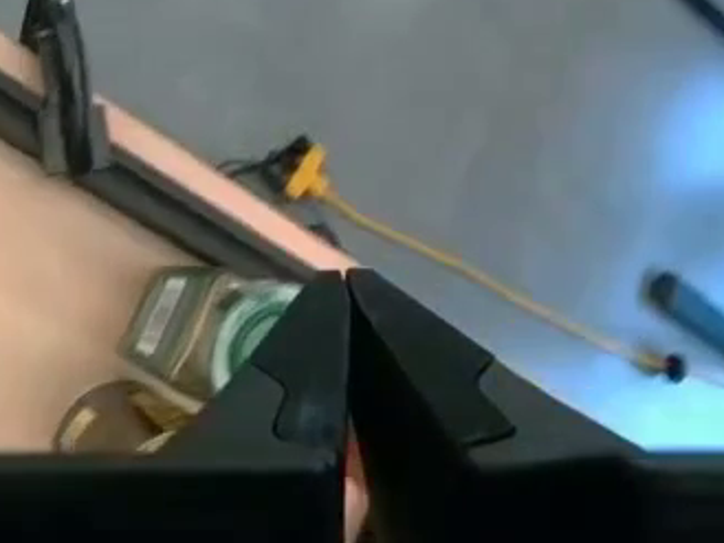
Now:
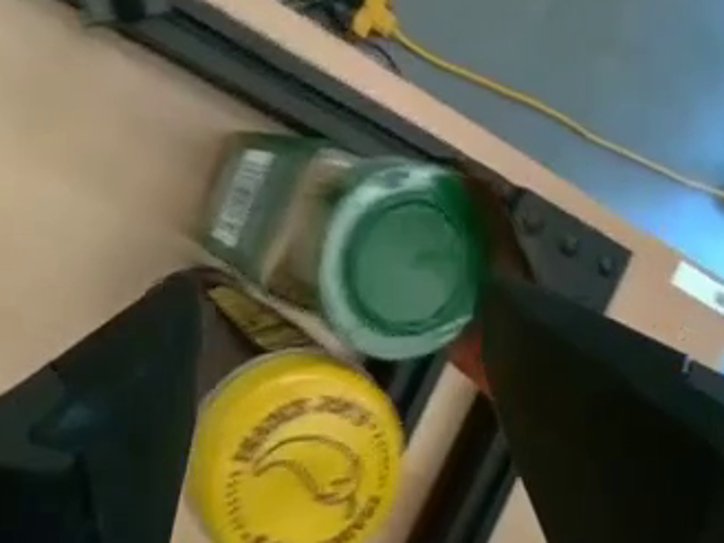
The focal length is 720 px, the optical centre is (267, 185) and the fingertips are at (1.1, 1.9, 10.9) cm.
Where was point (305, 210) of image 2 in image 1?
[206, 323]
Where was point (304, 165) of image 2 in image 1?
[208, 289]
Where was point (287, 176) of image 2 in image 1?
[195, 298]
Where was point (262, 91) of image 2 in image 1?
[185, 233]
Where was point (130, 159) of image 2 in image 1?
[71, 285]
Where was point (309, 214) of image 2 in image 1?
[207, 325]
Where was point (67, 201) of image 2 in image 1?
[12, 318]
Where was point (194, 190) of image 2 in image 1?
[124, 313]
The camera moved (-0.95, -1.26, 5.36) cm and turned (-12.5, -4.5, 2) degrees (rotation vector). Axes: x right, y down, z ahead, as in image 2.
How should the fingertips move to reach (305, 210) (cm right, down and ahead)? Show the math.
In image 1: (206, 323)
Lens distortion: small
With the camera's turn undone = (206, 323) rotated by (12.5, 4.5, -2) degrees = (266, 165)
Disparity in y = 165 − 210 = -45 px
Pixels from centre = 165 − 185 = -20 px
Depth = (focal length × move down − pixels from centre × move ahead) / disparity = (720 × (-1.26) − (-20) × 5.36) / (-45) = (-907.2 − (-107.2)) / (-45) = -800 / (-45) = 17.8 cm
Right of the camera = (x − centre x) × depth / focal length = (305 − 267) × 17.8 / 720 = 0.9 cm
Down from the camera = (y − centre y) × depth / focal length = (210 − 185) × 17.8 / 720 = 0.6 cm
From the fingertips = (right, down, depth) − fingertips = (0.9, 0.6, 17.8) − (1.1, 1.9, 10.9) = (-0.2, -1.3, 6.9) cm
Would the fingertips close on that exact spot? no
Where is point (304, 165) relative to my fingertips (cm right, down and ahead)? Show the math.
In image 1: (208, 289)
Lens distortion: small
With the camera's turn undone = (208, 289) rotated by (12.5, 4.5, -2) degrees = (266, 132)
Disparity in x = 266 − 304 = -38 px
Pixels from centre = 266 − 267 = -1 px
Depth = (focal length × move right − pixels from centre × move ahead) / disparity = (720 × (-0.95) − (-1) × 5.36) / (-38) = (-684 − (-5.36)) / (-38) = -678.64 / (-38) = 17.9 cm
Right of the camera = (x − centre x) × depth / focal length = (304 − 267) × 17.9 / 720 = 0.9 cm
Down from the camera = (y − centre y) × depth / focal length = (165 − 185) × 17.9 / 720 = -0.5 cm
From the fingertips = (right, down, depth) − fingertips = (0.9, -0.5, 17.9) − (1.1, 1.9, 10.9) = (-0.2, -2.4, 7.0) cm
Would the fingertips close on that exact spot? no
